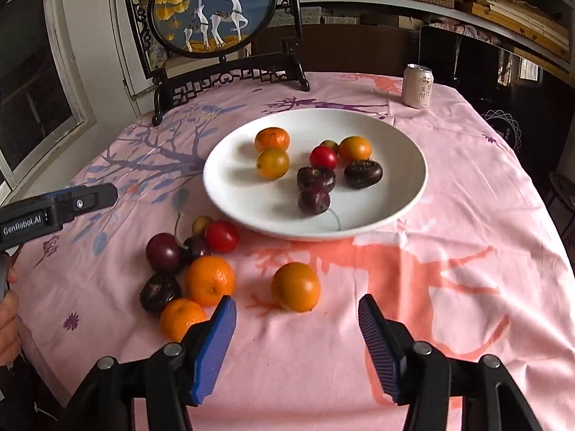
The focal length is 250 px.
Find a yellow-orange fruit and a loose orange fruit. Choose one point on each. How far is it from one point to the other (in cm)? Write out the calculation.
Yellow-orange fruit: at (272, 163), depth: about 26.8 cm
Loose orange fruit: at (296, 287), depth: about 17.2 cm
Difference across the image: about 11.8 cm
Depth difference = 26.8 - 17.2 = 9.6 cm
Distance = sqrt(difference across the image^2 + depth difference^2) = sqrt(11.8^2 + 9.6^2) = 15.2 cm
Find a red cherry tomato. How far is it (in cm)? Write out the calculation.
Position in the image: (323, 158)
Edge pixels: (310, 154), (337, 159)
Size in the image = sqrt((337 - 310)^2 + (159 - 154)^2) = 27 px
Actual size: about 3.1 cm
Depth = focal length * actual size / size in the image = 250 * 3.1 / 27 = 28.7 cm
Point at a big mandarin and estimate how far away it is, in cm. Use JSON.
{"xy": [209, 280], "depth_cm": 17.6}
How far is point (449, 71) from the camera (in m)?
2.133
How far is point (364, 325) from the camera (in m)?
0.105
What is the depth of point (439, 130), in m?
0.351
